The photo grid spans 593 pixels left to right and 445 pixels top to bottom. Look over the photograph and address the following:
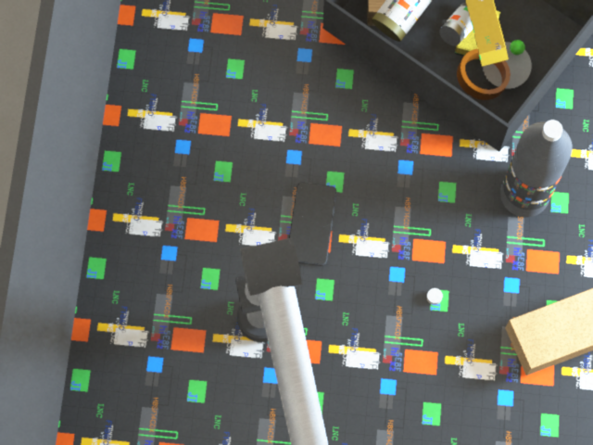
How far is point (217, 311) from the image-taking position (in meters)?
2.690

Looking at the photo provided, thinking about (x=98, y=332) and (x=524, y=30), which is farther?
(x=524, y=30)

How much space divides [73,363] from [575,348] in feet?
2.807

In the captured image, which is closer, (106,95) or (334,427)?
(334,427)

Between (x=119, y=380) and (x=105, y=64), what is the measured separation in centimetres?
56.5

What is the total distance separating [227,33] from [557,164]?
694 mm

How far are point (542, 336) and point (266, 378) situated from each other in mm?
474

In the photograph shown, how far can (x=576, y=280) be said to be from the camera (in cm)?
271.0

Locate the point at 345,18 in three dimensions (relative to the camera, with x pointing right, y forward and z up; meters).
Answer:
(0.086, 2.754, 0.363)

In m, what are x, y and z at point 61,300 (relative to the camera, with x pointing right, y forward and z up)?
(-0.385, 2.543, -0.128)

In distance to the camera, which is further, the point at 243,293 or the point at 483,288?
the point at 483,288

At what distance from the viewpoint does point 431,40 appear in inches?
112.24

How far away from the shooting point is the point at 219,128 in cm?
279.8

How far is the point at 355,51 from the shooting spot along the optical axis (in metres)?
2.846

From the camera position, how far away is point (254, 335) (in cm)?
264.1

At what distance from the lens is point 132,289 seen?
106.36 inches

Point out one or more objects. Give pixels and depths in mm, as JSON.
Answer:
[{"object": "phone", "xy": [312, 222], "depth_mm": 2733}]

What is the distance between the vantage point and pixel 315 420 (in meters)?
2.028
